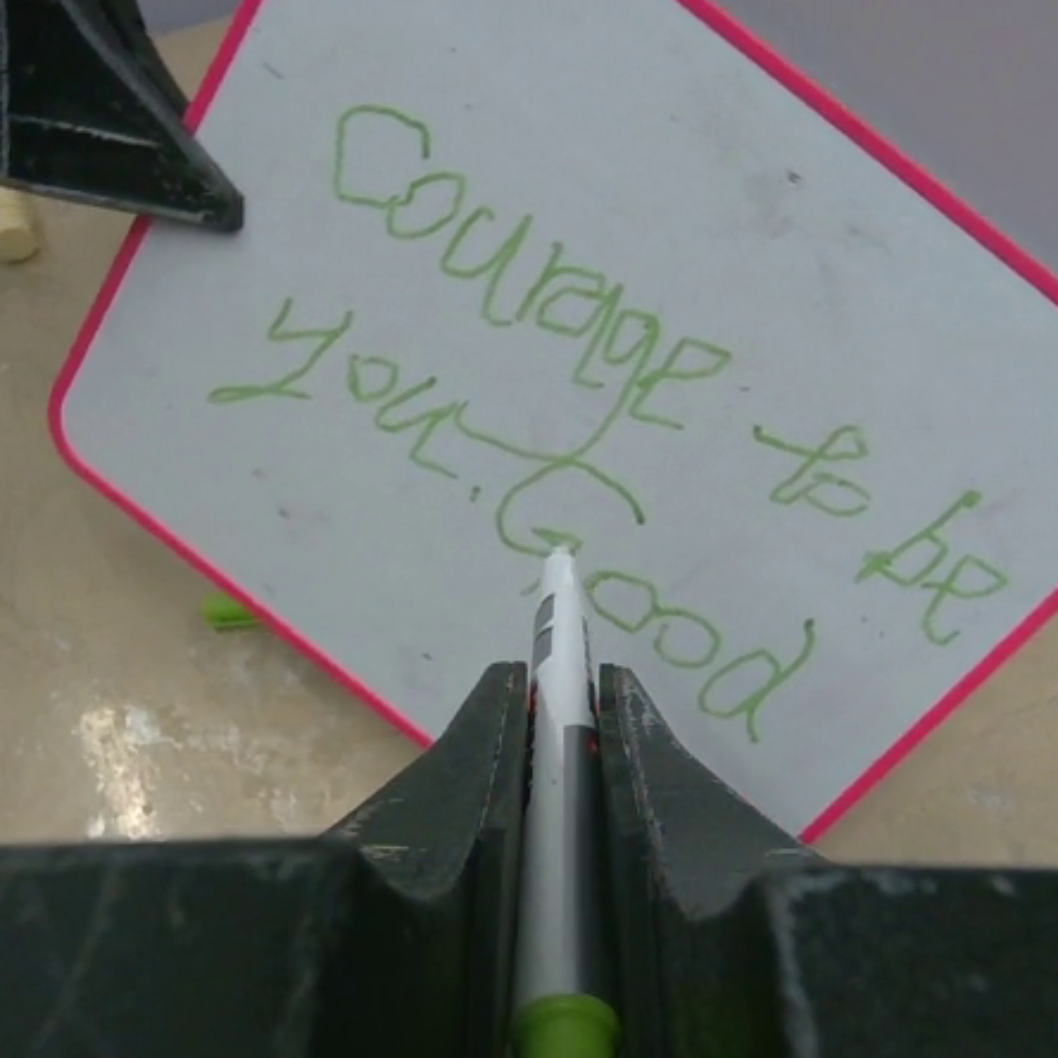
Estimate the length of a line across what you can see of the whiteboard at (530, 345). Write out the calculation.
Real size ≈ 34.6 cm
Edge pixels: (205, 90), (969, 688)
Apparent size = √((969 - 205)² + (688 - 90)²) = 970 px
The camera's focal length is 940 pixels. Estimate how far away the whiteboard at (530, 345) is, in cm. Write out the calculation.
Distance = focal length · real size / apparent size = 940 · 34.6 / 970 = 33.5 cm
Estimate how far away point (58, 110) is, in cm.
32.0
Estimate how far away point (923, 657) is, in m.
0.333
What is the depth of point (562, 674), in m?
0.145
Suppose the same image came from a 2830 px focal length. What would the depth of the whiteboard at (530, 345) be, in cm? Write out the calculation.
Distance = focal length · real size / apparent size = 2830 · 34.6 / 970 = 100.9 cm
